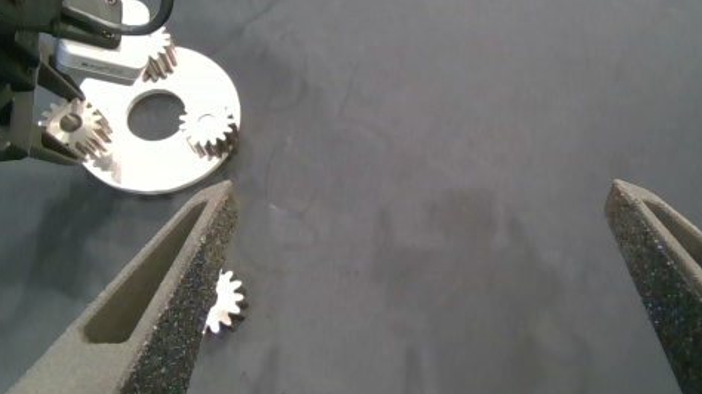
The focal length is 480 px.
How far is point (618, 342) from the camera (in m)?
0.391
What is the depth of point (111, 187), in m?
0.388
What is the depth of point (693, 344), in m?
0.089
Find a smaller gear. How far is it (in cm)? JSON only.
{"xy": [211, 129], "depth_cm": 38.0}
